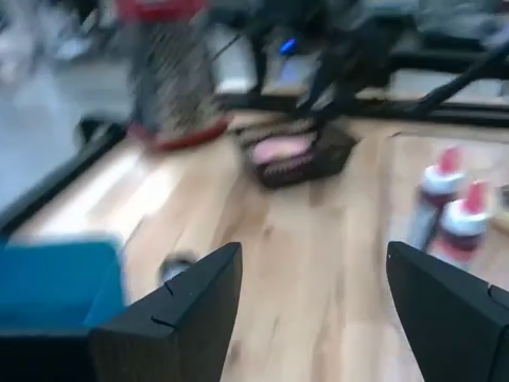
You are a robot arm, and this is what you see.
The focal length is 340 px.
Query: If this picture were rotated 90 degrees clockwise, which of the red-handled grater or the bottle at (462, 228) would be further left?
A: the bottle B: the red-handled grater
Result: A
Query: If the hand sits mid-frame, which side of it, right or left, has more room to spare because of the bottle at (462, 228)?
A: left B: right
Result: A
Query: If the lens is focused on the bottle at (462, 228), should I tell the photographer to turn the focus farther or nearer to sharpen the red-handled grater?
A: nearer B: farther
Result: B
Query: After a horizontal flip of the picture, which one should I tell a viewer is the rightmost, the bottle at (462, 228) or the red-handled grater?
A: the bottle B: the red-handled grater
Result: B
